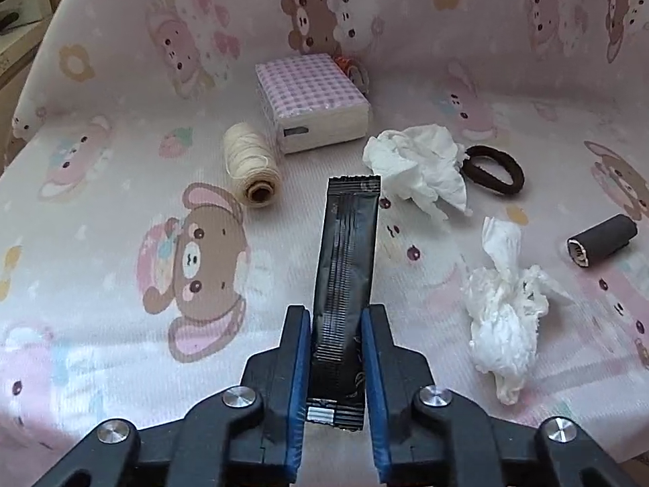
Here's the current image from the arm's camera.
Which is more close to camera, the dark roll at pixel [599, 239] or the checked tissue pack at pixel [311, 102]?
The dark roll is closer to the camera.
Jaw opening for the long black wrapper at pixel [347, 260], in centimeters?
Somewhere near 1.8 cm.
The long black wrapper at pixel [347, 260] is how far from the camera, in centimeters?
I'd estimate 14.3 cm.
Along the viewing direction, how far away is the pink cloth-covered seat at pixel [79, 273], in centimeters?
Approximately 16.5 cm.
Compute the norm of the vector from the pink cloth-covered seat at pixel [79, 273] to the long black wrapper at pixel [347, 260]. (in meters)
Just about 0.125 m.
